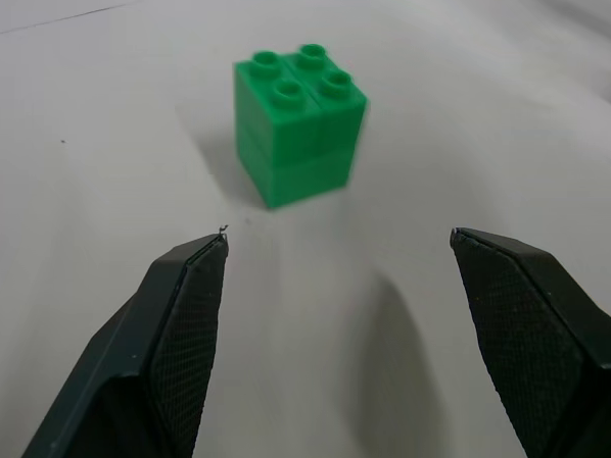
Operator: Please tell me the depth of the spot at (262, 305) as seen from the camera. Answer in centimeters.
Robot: 12
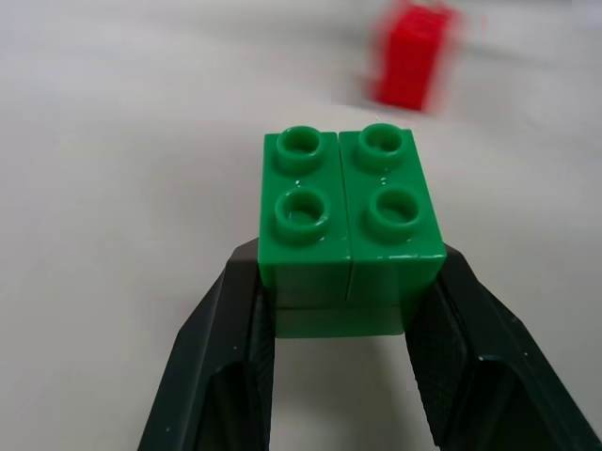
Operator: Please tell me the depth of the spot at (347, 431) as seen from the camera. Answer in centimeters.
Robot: 8
